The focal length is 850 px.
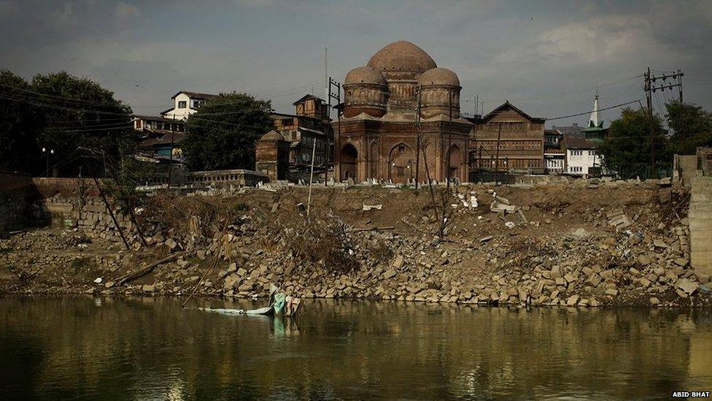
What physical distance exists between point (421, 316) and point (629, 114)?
43145mm

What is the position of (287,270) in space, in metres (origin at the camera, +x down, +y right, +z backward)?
(3.32, -3.24, -40.19)

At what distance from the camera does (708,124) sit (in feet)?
215

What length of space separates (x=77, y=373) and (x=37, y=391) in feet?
6.83

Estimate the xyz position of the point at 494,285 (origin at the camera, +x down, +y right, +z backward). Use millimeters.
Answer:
(3795, 6232, -37969)

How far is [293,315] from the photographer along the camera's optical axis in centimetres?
3403

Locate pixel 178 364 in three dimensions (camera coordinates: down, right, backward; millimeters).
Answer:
(4931, -5336, -25438)

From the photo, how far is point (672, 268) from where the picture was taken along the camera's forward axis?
3775 centimetres

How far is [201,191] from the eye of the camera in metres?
53.7

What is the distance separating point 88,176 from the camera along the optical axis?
60.6 meters

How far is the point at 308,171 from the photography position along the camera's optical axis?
7412 centimetres

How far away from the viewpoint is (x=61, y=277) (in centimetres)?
4188

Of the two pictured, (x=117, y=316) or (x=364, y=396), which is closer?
(x=364, y=396)

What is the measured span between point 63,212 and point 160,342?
23.6 m

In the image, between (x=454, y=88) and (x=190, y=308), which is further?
(x=454, y=88)

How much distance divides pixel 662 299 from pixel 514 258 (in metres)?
6.84

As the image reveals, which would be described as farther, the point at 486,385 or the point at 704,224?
the point at 704,224

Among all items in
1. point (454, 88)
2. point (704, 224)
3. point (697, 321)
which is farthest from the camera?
point (454, 88)

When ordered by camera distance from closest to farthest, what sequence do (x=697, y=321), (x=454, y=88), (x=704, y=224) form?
(x=697, y=321), (x=704, y=224), (x=454, y=88)

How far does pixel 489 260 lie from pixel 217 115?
3766cm

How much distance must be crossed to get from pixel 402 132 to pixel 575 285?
2636 centimetres

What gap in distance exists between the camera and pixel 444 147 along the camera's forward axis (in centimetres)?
6062

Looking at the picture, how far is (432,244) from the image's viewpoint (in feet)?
140
